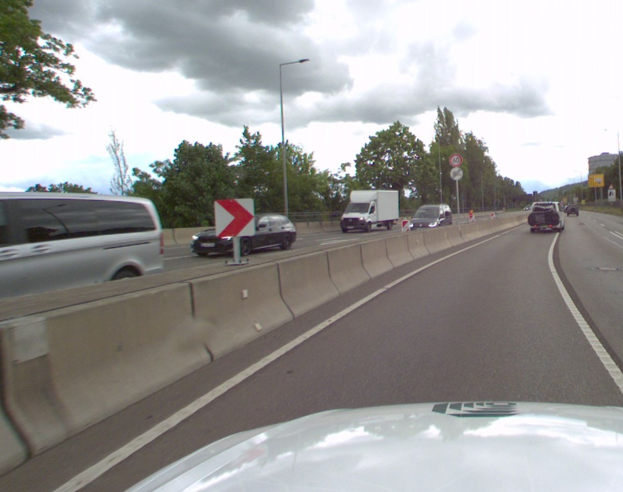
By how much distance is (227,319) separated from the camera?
7.21m

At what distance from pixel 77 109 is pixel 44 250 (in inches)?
722

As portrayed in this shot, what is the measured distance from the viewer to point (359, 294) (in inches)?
370

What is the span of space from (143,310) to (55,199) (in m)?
4.02

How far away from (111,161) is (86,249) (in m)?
25.1

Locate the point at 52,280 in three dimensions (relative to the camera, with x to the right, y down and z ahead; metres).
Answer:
(-3.26, 0.41, 8.37)

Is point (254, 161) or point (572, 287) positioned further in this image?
point (254, 161)

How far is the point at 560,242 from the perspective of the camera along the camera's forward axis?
20.1m

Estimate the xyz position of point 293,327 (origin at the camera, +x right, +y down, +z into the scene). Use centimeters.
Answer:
(-14, 103, 711)

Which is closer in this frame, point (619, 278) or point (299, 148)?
point (619, 278)

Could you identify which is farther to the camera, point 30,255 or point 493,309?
point 30,255

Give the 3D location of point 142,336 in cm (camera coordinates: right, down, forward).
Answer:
(-135, 76, 519)

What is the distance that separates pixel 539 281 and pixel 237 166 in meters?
33.1

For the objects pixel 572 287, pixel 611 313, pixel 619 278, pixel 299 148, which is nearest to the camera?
pixel 611 313

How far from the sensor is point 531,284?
956cm

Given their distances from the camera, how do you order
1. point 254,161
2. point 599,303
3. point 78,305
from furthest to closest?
point 254,161, point 599,303, point 78,305

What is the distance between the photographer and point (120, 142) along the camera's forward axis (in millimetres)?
32168

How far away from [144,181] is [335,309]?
3307 centimetres

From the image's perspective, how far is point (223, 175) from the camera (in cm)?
3687

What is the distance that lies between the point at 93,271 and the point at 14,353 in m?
4.99

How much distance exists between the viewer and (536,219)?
27.1 meters

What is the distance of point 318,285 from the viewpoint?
8.99 metres

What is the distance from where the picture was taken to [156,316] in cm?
531
